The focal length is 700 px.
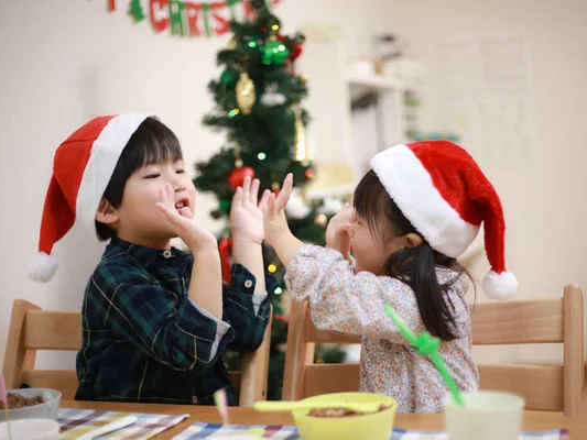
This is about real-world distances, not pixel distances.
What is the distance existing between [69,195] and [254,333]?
0.43m

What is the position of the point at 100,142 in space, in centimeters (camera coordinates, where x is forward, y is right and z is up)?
(123, -34, 14)

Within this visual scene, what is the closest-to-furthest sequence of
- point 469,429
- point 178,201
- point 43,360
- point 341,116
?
point 469,429 → point 178,201 → point 43,360 → point 341,116

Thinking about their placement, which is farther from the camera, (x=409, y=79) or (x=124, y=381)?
(x=409, y=79)

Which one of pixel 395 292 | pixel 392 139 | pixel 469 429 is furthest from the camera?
pixel 392 139

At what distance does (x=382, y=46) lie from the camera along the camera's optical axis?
4497mm

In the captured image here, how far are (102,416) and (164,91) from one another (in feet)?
5.37

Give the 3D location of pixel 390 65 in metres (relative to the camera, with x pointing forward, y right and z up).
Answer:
(4.34, 0.60, 0.96)

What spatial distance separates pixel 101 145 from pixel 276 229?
35 centimetres

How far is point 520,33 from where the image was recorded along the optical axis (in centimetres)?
428

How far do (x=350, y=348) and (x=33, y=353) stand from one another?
1.71 m

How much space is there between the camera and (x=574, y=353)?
40.5 inches

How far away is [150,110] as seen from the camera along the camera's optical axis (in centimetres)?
233

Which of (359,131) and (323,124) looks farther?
(359,131)

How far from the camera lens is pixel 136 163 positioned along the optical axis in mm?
1251

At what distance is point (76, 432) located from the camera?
2.87 feet

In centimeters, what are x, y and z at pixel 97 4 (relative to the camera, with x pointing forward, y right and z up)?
(213, -60, 66)

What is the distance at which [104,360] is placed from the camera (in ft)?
3.90

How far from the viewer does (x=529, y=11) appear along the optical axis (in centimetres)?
426

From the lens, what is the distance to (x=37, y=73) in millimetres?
1858

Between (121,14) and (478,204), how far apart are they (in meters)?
1.53

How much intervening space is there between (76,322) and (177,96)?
1.34 m

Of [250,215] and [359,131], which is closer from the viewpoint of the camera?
[250,215]
